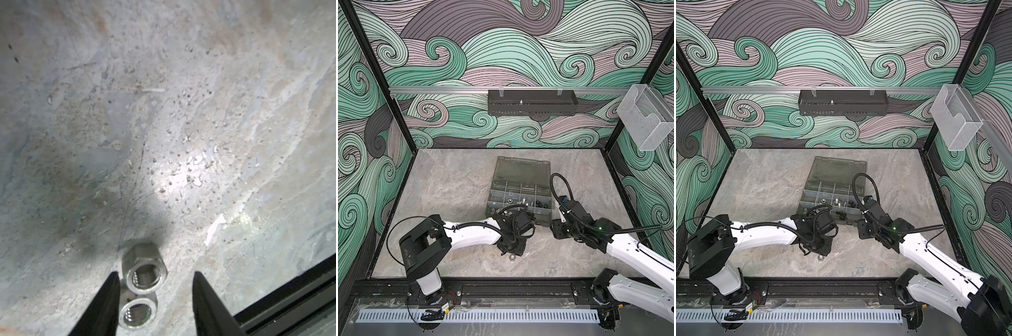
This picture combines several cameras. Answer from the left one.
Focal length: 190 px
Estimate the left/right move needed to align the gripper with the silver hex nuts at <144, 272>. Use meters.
left: 0.006 metres
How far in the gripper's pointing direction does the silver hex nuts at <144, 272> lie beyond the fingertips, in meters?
0.012 metres
